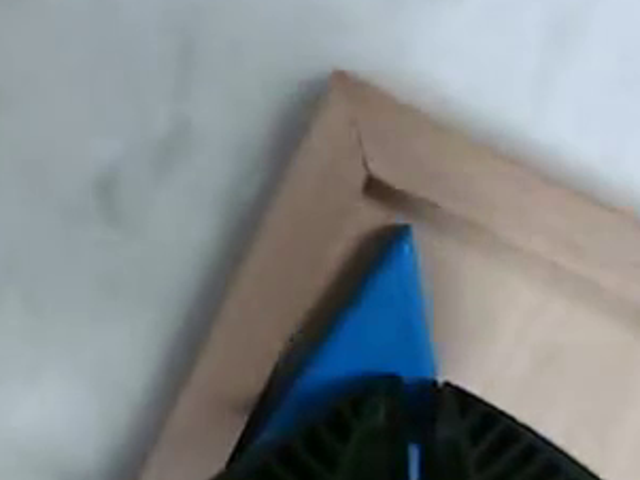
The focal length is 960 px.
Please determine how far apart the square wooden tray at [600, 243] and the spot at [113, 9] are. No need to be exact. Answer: 7 centimeters
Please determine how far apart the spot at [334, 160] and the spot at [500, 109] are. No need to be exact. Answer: 2 centimeters
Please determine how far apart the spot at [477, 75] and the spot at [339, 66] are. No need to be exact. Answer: 2 centimeters
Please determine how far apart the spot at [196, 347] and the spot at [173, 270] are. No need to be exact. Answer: 1 centimeter
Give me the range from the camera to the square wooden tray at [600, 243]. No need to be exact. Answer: 12 centimeters
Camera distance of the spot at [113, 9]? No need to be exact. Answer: 12 centimeters
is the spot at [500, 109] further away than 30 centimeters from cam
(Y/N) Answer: N
